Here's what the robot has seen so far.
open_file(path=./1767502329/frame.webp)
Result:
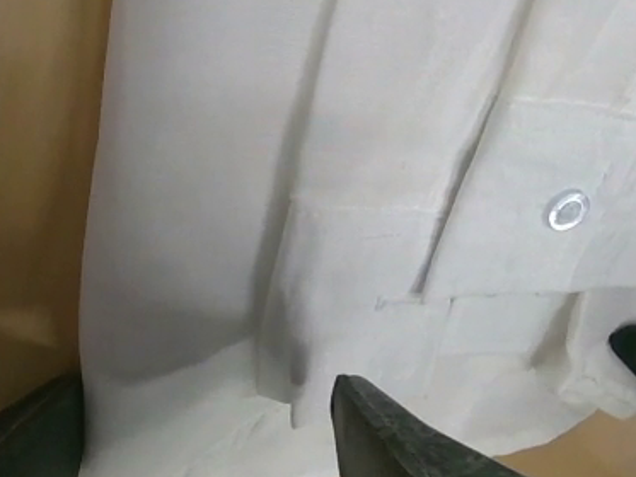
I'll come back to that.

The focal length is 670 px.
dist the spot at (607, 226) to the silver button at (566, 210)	2.4 cm
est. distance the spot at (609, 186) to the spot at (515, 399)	9.2 cm
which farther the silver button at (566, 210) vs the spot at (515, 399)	the spot at (515, 399)
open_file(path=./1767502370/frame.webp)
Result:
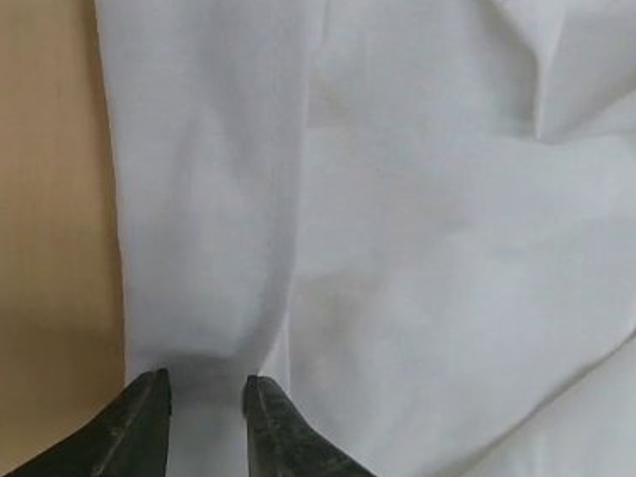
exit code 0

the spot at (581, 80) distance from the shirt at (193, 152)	8.7 cm
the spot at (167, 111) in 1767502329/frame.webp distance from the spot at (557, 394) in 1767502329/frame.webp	20.5 cm
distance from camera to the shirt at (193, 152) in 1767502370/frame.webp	13.4 cm
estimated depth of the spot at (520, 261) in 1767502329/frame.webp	18.9 cm
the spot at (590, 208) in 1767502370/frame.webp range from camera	17.5 cm
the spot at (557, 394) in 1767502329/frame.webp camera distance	26.0 cm
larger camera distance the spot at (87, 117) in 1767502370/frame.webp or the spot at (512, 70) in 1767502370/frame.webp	the spot at (512, 70) in 1767502370/frame.webp
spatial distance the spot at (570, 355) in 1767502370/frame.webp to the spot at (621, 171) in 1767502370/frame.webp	4.9 cm
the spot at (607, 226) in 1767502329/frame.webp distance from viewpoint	20.3 cm
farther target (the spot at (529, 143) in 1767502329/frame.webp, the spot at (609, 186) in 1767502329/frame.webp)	the spot at (609, 186) in 1767502329/frame.webp
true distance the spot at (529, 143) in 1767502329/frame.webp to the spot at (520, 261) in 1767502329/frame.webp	3.8 cm
